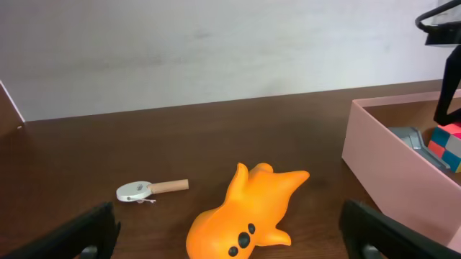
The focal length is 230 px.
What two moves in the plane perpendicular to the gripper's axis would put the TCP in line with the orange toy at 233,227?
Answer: 0.1 in to the right, then 4.0 in down
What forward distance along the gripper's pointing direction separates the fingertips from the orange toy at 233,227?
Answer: 3.2 in
